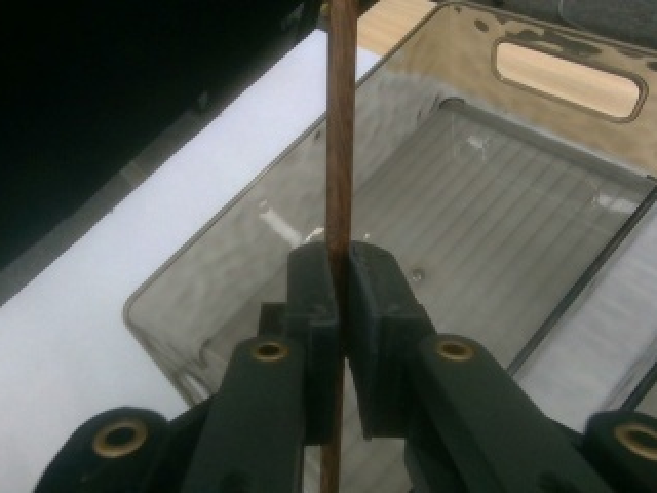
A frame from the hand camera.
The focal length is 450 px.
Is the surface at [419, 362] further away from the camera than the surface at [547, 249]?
no
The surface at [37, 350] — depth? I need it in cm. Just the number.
30.7
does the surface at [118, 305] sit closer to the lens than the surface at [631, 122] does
no
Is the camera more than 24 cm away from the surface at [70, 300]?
yes
